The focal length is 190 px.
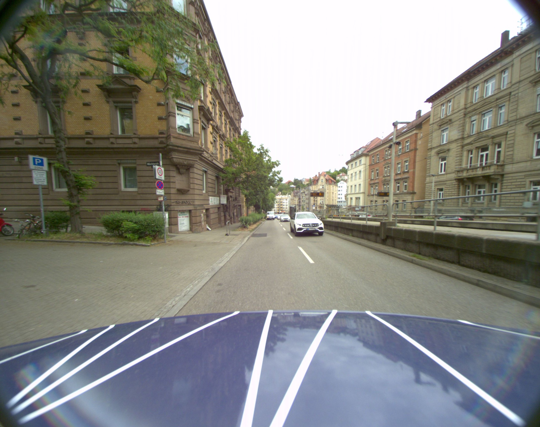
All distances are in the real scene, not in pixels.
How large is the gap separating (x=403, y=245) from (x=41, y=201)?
2030 centimetres

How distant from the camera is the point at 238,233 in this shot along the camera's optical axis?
49.5 ft

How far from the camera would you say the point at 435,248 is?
16.6 ft

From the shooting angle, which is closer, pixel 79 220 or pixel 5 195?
pixel 79 220

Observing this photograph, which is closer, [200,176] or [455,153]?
[200,176]

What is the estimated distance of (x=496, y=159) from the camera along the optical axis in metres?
20.1

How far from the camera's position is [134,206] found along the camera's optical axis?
1219 centimetres

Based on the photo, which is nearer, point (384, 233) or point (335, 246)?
point (384, 233)

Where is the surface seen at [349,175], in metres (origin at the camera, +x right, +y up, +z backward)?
(23.61, 11.97, -56.98)

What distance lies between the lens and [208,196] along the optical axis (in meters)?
16.0

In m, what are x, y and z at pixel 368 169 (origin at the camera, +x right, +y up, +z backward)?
(24.59, 11.58, -47.95)

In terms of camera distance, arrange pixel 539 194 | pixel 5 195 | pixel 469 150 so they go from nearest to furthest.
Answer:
pixel 5 195
pixel 539 194
pixel 469 150

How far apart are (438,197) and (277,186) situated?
80.3ft

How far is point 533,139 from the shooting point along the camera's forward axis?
16933 millimetres

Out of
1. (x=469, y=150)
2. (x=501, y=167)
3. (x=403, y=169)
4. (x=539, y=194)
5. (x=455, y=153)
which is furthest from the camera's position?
(x=403, y=169)

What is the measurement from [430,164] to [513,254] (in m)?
32.0

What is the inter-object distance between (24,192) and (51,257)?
10.8 meters

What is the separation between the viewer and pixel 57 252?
6.98 m

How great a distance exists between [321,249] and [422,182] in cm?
3271

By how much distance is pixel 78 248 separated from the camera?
300 inches

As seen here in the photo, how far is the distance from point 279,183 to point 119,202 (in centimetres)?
1241

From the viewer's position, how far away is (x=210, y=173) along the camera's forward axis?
16335 mm

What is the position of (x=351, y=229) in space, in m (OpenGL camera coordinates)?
(4.47, -0.75, -10.52)
